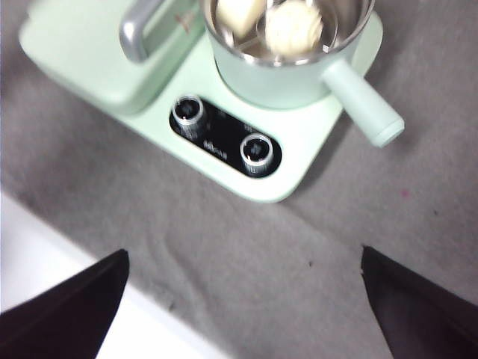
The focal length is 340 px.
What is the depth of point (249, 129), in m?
0.359
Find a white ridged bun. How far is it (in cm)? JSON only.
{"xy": [294, 25], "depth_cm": 31.9}
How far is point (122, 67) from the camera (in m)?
0.357
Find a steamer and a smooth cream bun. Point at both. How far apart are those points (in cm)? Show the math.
Steamer: pixel (299, 78), depth: about 30.4 cm
Smooth cream bun: pixel (239, 13), depth: about 32.8 cm
Difference across the image: about 8.8 cm
Depth difference = 32.8 - 30.4 = 2.4 cm
Distance = sqrt(difference across the image^2 + depth difference^2) = sqrt(8.8^2 + 2.4^2) = 9.1 cm
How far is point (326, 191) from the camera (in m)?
0.395
